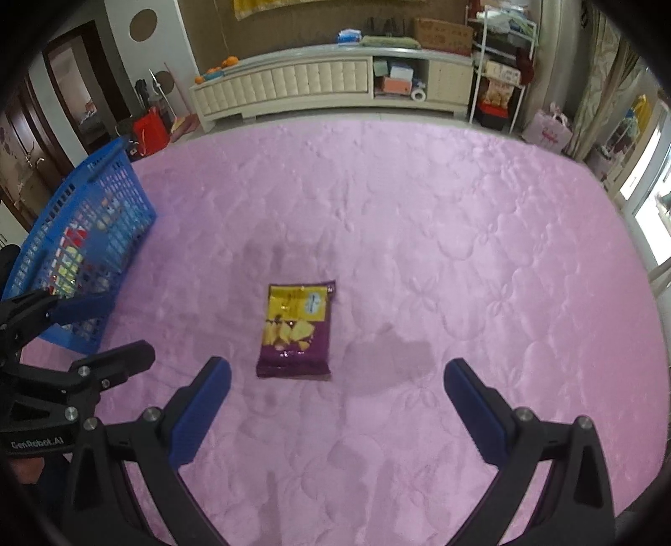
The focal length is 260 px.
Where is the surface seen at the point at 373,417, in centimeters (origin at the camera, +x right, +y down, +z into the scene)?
(2.4, 8.8, 15.3)

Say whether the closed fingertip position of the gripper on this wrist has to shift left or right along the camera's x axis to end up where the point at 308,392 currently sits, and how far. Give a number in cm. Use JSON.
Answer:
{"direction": "left", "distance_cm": 2.1}

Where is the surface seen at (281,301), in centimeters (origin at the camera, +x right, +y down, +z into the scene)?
(-4.3, 1.3, 19.6)

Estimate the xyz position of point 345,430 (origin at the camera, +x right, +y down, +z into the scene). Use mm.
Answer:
(5, 96, 150)

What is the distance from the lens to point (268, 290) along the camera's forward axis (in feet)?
0.683

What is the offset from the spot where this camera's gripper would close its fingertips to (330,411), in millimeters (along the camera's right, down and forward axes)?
(-6, 48, 28)

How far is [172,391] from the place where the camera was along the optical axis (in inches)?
6.58

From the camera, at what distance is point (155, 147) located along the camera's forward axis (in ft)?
4.433

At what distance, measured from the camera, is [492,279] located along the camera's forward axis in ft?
0.635

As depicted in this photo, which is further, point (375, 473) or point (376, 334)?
point (376, 334)

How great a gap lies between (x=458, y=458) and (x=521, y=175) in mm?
342

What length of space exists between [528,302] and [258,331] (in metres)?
0.230

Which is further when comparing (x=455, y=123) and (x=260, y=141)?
(x=455, y=123)

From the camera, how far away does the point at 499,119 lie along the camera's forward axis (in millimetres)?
1050

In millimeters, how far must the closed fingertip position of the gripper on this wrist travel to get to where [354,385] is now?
49

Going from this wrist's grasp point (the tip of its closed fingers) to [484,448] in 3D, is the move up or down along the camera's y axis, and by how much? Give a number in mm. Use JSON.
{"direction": "down", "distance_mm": 20}

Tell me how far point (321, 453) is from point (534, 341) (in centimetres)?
18.5

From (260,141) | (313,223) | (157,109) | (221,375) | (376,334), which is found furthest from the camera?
(157,109)

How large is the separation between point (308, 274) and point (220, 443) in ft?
0.500

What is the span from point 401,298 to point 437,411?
0.089m

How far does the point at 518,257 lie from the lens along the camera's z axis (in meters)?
0.201

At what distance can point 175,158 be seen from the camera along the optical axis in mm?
364

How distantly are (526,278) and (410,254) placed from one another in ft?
0.379

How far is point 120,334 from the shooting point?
0.196 m

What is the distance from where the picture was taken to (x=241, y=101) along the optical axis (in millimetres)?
1188

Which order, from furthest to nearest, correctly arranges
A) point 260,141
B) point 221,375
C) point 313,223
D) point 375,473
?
point 260,141 > point 313,223 > point 375,473 > point 221,375

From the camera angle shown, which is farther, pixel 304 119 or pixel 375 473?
pixel 304 119
